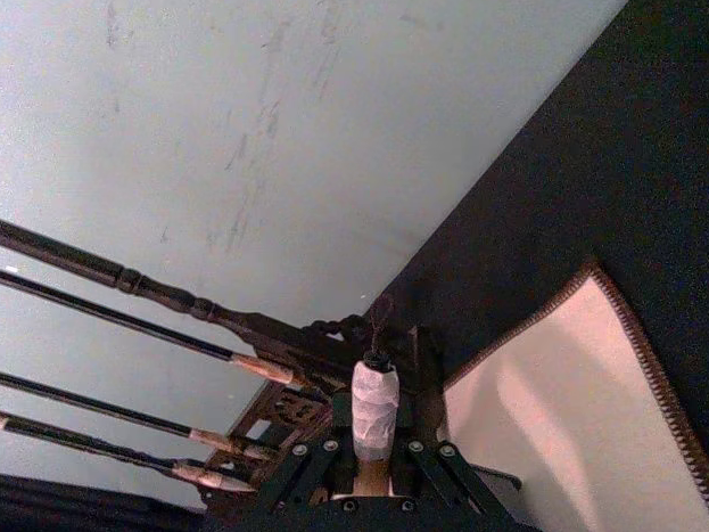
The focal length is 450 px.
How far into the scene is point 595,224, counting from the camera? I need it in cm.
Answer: 23
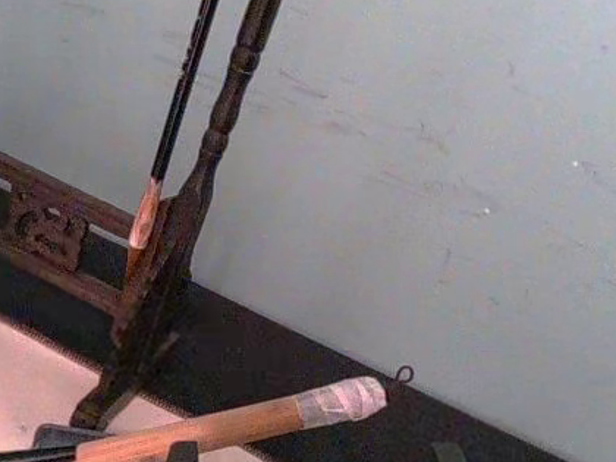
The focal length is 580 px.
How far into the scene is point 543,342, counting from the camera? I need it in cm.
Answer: 43
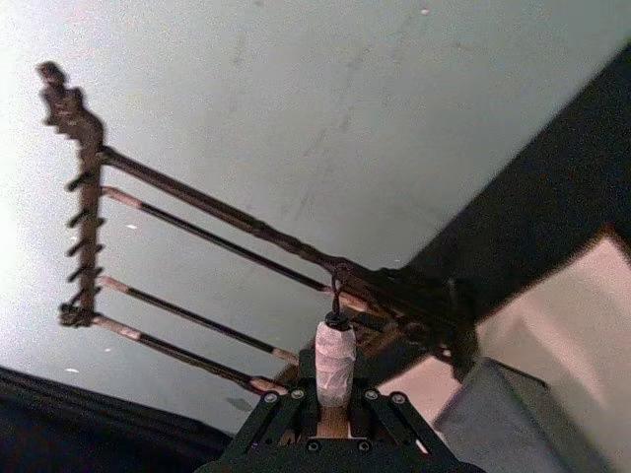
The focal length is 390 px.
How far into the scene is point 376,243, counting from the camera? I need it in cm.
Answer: 51
